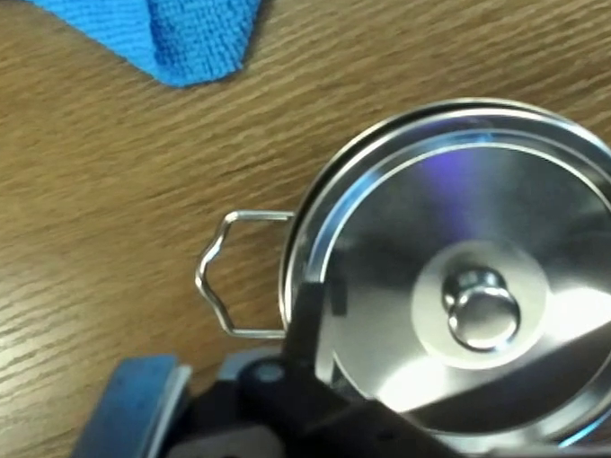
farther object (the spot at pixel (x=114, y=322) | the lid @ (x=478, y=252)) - The spot at pixel (x=114, y=322).
